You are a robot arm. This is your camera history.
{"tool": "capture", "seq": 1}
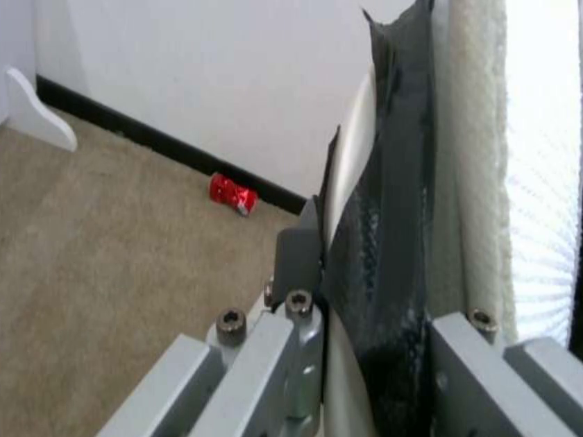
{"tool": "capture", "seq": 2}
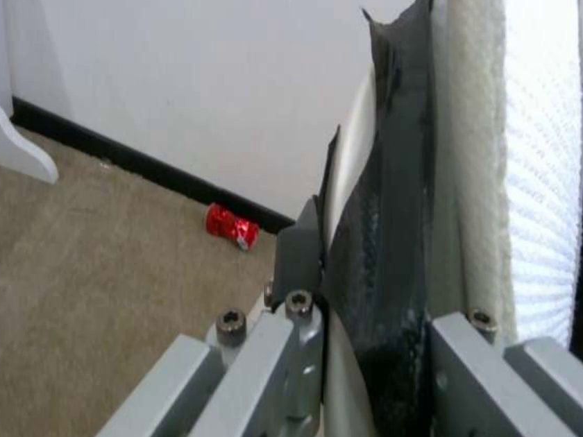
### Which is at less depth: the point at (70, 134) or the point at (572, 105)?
The point at (572, 105).

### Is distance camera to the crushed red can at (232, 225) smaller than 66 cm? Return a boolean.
False

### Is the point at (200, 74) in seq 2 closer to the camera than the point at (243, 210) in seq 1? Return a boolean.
True

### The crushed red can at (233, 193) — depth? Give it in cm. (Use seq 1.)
About 95.9 cm.

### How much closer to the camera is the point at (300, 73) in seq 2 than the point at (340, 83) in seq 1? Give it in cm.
12.9 cm.

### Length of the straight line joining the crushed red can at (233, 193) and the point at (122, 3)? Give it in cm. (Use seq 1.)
About 42.5 cm.

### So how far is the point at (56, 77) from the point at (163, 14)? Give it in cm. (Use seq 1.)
About 32.1 cm.

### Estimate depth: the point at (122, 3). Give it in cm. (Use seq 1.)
About 80.1 cm.

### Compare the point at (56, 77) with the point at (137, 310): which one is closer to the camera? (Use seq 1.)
The point at (137, 310).

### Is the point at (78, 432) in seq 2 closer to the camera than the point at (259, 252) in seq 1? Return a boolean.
True

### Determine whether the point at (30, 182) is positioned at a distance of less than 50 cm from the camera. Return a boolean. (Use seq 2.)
False

